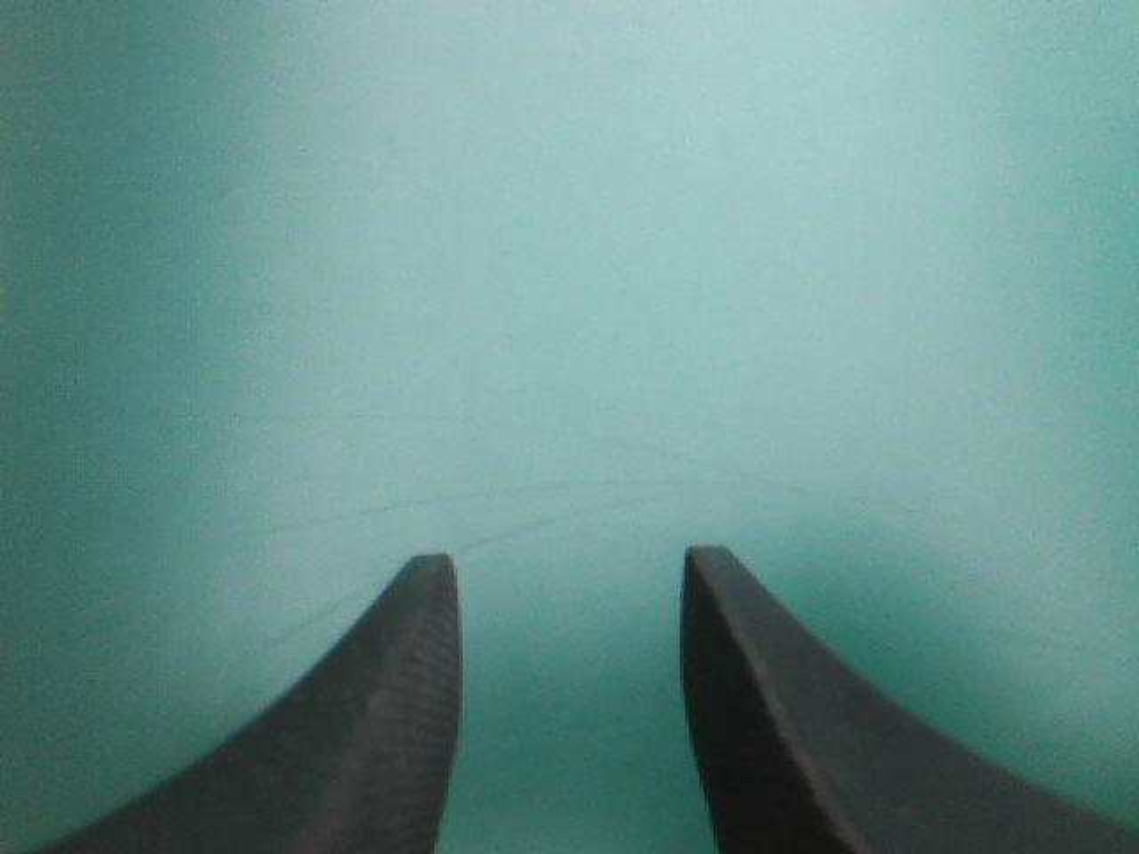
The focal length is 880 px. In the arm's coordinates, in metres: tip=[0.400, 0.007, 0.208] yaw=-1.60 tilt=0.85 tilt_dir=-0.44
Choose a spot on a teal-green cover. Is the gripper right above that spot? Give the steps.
Teal-green cover: at (570, 267)
Where the gripper would land: (366, 686)
Offset right in the image: about 0.061 m
Offset up in the image: about 0.137 m
Image right, in the arm's axes = (cos(yaw), sin(yaw)) = (cos(-1.60), sin(-1.60)) = (-0.029, -1.000)
Image up, in the arm's axes = (-sin(yaw), cos(yaw)) = (1.000, -0.029)
Move = offset right * image right + offset up * image up = 0.061 * (-0.029, -1.000) + 0.137 * (1.000, -0.029) = (0.135, -0.065) m
Goal = tip + move = (0.400, 0.007) + (0.135, -0.065) = (0.535, -0.058) m
Distance to move = sqrt(0.135^2 + (-0.065)^2) = 0.150 m
Lined up (within 0.02 m)? 0.150 >= 0.02, so no
